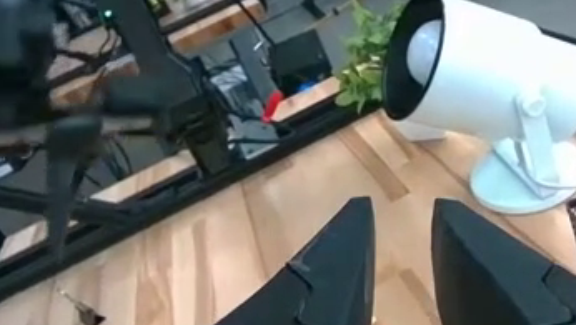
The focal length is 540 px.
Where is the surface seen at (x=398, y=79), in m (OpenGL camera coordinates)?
(0.096, 0.072, -0.459)

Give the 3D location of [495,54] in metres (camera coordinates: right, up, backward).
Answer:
(0.152, 0.080, -0.380)

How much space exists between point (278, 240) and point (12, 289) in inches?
14.71

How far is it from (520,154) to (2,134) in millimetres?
382

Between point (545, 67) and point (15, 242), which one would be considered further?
point (15, 242)

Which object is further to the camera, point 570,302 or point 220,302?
point 220,302

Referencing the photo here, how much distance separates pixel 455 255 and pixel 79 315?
2.016ft

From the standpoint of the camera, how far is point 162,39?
2.140ft

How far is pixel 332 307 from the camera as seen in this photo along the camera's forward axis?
0.213 ft

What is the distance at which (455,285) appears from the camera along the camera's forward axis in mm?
88

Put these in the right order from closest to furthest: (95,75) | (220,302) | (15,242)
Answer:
(220,302) → (15,242) → (95,75)

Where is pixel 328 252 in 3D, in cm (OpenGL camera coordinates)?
(0.6, -1.3, -8.1)

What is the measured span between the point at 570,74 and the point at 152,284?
473mm

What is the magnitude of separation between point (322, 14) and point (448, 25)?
408.4 centimetres

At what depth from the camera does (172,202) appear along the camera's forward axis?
2.388 ft

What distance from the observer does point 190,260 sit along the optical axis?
0.625 meters

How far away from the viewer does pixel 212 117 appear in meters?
0.696

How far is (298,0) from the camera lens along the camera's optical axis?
15.788ft

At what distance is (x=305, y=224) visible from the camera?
58.5cm

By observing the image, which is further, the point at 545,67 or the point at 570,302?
the point at 545,67

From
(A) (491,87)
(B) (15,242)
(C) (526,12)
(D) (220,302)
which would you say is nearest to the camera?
(A) (491,87)

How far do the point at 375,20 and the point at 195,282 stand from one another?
12.91 inches

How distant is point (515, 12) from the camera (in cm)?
288.7
